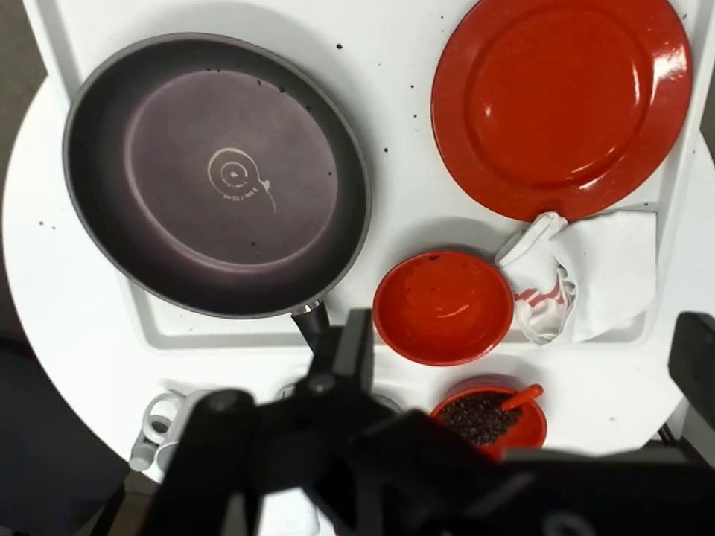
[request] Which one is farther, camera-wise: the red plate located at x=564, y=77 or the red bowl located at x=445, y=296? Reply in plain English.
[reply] Looking at the red plate located at x=564, y=77 and the red bowl located at x=445, y=296, the one further back is the red bowl.
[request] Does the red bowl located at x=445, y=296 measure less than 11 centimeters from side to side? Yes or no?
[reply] No
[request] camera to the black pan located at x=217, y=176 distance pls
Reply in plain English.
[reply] The black pan located at x=217, y=176 has a depth from the camera of 61.1 centimeters.
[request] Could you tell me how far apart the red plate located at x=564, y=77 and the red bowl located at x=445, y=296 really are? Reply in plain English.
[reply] The distance of the red plate located at x=564, y=77 from the red bowl located at x=445, y=296 is about 28.8 centimeters.
